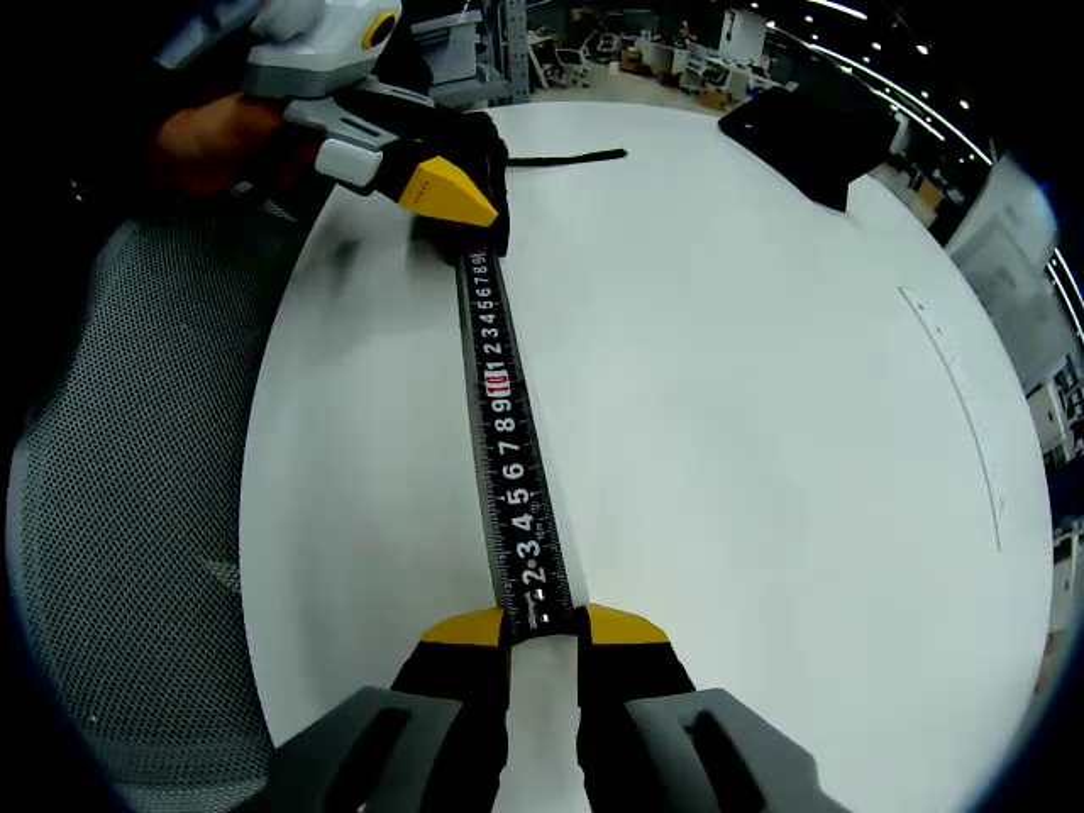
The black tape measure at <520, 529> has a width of 2.3 centimeters.
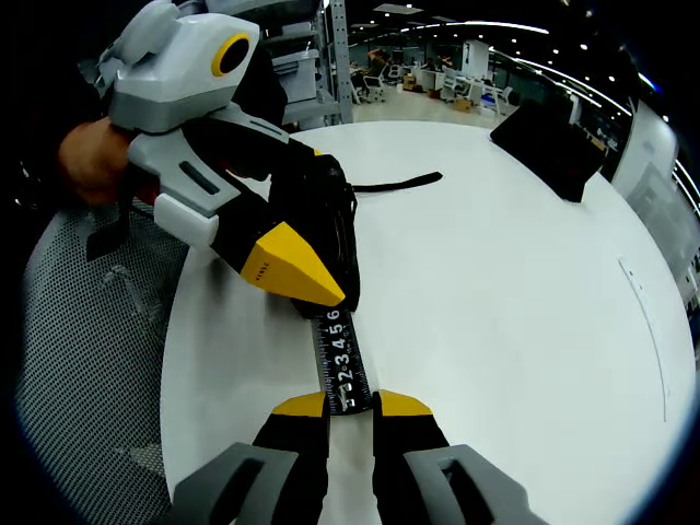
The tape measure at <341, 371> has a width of 2.5 centimeters.
